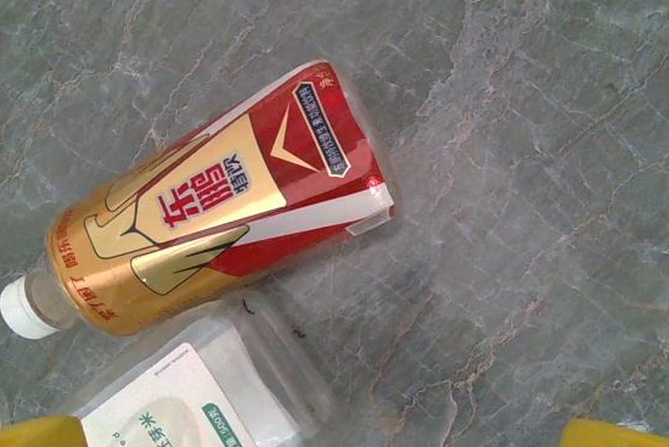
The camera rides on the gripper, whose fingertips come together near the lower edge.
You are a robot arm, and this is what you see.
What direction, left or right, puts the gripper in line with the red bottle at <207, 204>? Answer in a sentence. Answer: Relative to the gripper, the red bottle at <207, 204> is on the left.
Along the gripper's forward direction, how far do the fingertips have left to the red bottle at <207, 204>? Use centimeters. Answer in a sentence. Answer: Ignoring sideways offset, the red bottle at <207, 204> is ahead of the fingertips along the gripper's axis by 10.2 cm.
